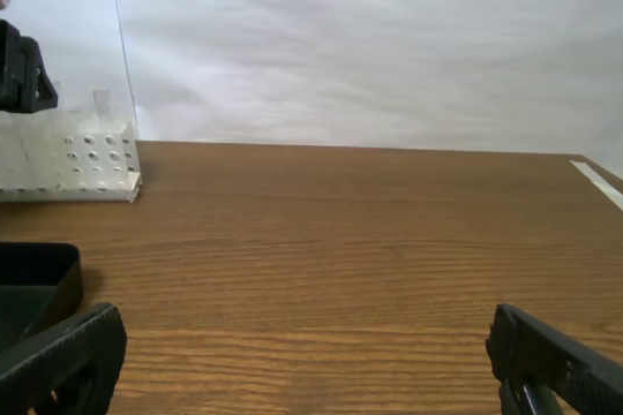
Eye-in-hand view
[request] Would the gripper have to move left or right to meet the white perforated rack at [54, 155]?
[reply] left
[request] how far ahead of the gripper tips is the white perforated rack along its axis
I need it in cm. Roughly is fine. Leave out the unit.
[reply] 29
